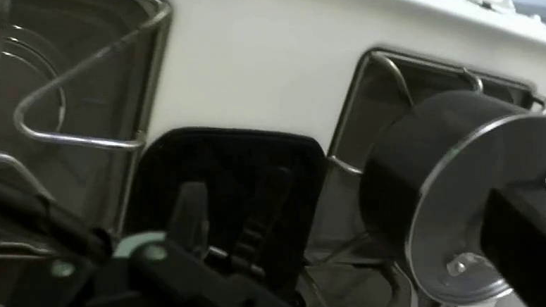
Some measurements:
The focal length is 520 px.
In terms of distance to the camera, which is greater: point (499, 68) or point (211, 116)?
point (499, 68)
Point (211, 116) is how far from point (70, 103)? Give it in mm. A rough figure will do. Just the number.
110
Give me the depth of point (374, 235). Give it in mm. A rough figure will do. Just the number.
453
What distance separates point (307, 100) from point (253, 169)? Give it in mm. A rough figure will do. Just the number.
75
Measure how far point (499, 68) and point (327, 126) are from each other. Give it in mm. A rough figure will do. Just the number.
186
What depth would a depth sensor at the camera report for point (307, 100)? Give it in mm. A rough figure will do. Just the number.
447
